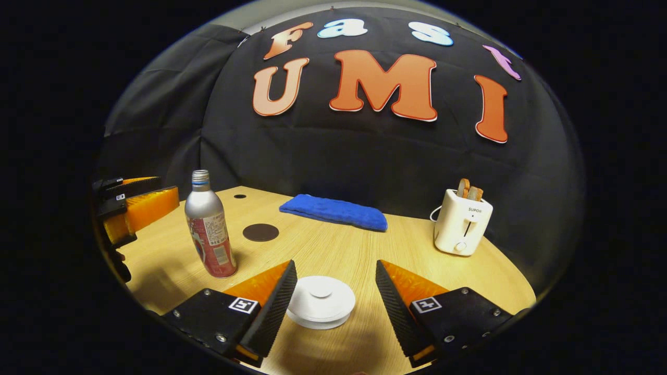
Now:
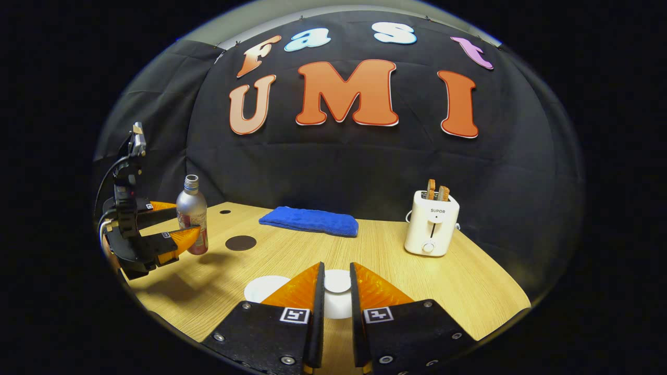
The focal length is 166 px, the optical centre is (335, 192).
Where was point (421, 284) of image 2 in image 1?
[455, 281]
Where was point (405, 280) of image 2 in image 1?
[440, 277]
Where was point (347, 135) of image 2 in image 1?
[383, 126]
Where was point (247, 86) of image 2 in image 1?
[275, 68]
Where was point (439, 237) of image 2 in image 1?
[471, 237]
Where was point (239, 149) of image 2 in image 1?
[262, 131]
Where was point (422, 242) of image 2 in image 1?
[456, 241]
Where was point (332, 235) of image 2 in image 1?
[361, 229]
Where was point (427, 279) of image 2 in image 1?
[459, 277]
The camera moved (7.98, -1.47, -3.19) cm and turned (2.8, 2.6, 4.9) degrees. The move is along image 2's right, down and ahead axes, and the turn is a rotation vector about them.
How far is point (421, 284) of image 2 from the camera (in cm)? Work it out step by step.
Same point in image 1: (455, 281)
Lens distortion: too large to triangulate
Depth ≈ 26.6 cm
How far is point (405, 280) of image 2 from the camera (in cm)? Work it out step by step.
Same point in image 1: (440, 277)
Lens distortion: too large to triangulate
Depth ≈ 29.3 cm
